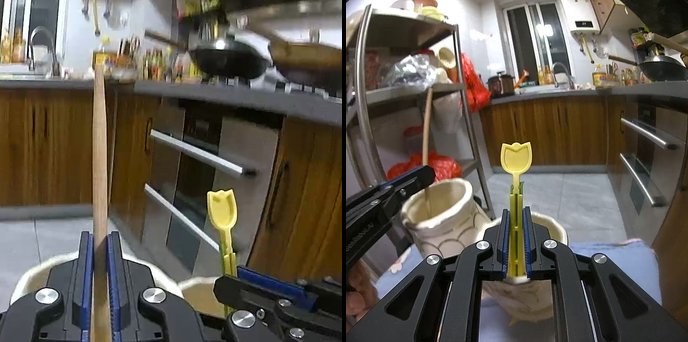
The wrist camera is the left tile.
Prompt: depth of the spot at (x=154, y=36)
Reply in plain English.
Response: Along the camera's viewing axis, the spot at (x=154, y=36) is 99.3 cm out.

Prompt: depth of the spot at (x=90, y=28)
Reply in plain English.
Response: Along the camera's viewing axis, the spot at (x=90, y=28) is 177.0 cm out.

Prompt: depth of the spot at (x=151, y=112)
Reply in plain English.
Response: Along the camera's viewing axis, the spot at (x=151, y=112) is 112.3 cm out.

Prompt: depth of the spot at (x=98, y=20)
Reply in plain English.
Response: Along the camera's viewing axis, the spot at (x=98, y=20) is 177.2 cm out.

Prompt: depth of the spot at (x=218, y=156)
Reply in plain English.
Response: Along the camera's viewing axis, the spot at (x=218, y=156) is 76.8 cm out.

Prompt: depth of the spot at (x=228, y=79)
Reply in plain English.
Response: Along the camera's viewing axis, the spot at (x=228, y=79) is 116.0 cm out.

